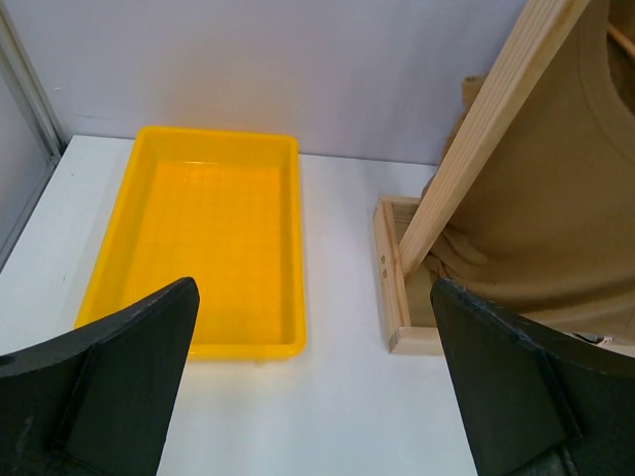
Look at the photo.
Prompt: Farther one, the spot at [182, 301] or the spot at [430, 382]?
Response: the spot at [430, 382]

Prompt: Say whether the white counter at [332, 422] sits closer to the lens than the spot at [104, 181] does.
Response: yes

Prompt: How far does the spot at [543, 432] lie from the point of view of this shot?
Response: 77 millimeters

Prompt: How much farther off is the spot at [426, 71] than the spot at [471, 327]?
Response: 488 millimeters

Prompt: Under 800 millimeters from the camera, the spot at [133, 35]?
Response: yes

